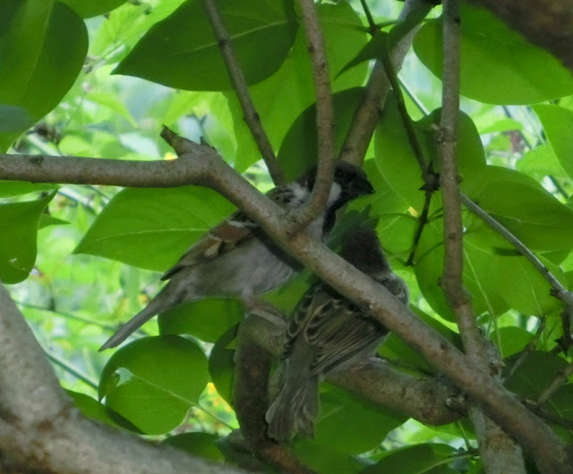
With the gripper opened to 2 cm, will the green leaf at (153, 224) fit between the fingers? nope
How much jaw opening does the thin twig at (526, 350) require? 0.3 cm
